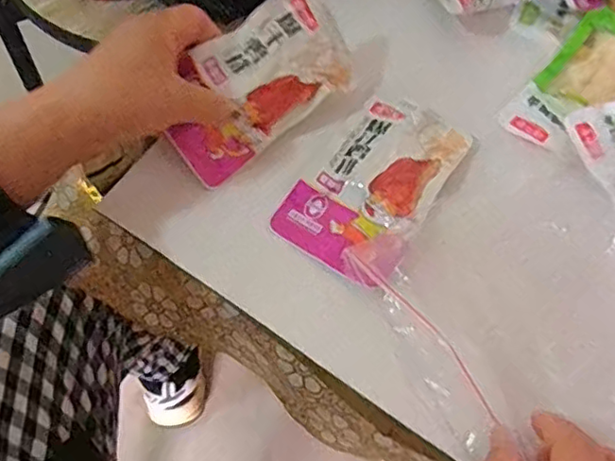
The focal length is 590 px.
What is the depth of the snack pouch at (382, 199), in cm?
38.2
